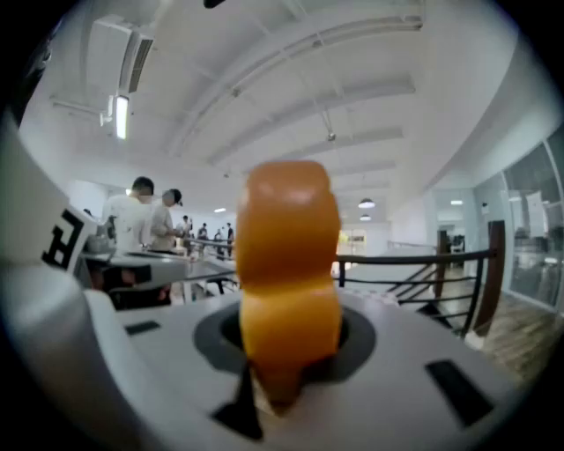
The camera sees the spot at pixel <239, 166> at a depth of 4.57 m.
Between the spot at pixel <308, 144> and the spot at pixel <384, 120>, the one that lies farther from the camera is the spot at pixel <308, 144>.
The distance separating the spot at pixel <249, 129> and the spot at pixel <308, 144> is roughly 1.67 m.
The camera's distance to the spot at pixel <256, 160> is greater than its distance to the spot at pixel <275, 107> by 2.13 m.
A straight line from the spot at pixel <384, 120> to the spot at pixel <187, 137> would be 4.56 m long.
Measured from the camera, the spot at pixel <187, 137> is 2.39 m away.
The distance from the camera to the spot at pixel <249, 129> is 2.75 m.
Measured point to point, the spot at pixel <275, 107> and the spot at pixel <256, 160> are 2.28 m apart.
